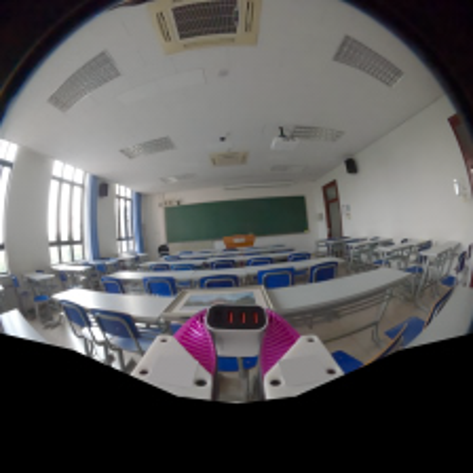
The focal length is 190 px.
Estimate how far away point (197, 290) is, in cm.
132.3
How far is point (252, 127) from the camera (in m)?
2.973
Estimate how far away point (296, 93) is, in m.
1.930
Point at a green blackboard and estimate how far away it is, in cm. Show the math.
Location: (271, 216)
Endpoints: (168, 223), (305, 213)
Span in pixels = √((305 - 168)² + (223 - 213)²) = 137 px
Physical span ≈ 535.7 cm
Depth = focal length · physical span / span in pixels = 190 · 535.7 / 137 = 742.9 cm
